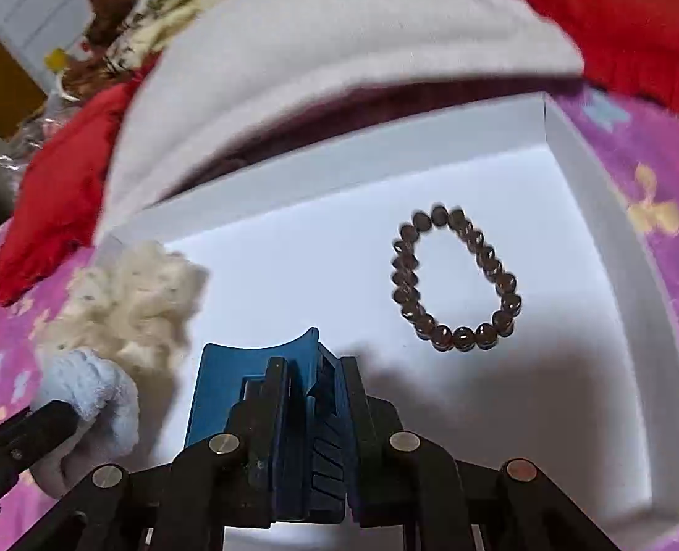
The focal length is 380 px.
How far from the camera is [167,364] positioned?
19.7cm

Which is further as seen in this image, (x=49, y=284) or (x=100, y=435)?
(x=49, y=284)

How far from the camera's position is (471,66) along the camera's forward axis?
0.631 feet

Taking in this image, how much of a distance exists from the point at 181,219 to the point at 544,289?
0.238 m

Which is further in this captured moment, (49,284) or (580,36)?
(49,284)

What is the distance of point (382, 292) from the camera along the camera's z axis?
7.09 inches

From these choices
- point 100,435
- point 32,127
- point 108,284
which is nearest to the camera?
point 100,435

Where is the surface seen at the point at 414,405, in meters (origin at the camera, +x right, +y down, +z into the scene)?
(0.031, 0.051, 0.144)

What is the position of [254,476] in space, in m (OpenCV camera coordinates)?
(-0.016, 0.041, 0.069)

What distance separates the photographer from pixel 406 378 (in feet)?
0.499

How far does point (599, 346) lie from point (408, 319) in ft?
0.280

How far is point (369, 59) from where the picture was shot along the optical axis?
206 millimetres

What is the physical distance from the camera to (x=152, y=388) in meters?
0.199

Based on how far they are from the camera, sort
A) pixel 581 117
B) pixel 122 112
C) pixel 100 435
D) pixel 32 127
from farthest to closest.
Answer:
1. pixel 32 127
2. pixel 122 112
3. pixel 581 117
4. pixel 100 435

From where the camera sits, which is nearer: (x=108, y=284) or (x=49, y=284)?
(x=108, y=284)

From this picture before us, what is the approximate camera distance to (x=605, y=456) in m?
0.104

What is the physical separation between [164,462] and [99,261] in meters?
0.177

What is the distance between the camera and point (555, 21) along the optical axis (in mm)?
217

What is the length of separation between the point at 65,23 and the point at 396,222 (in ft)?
3.690

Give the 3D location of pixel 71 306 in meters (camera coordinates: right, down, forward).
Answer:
(-0.176, 0.022, 0.206)

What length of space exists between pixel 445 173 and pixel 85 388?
223 millimetres

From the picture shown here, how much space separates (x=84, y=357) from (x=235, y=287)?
96 mm

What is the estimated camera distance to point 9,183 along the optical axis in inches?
23.12
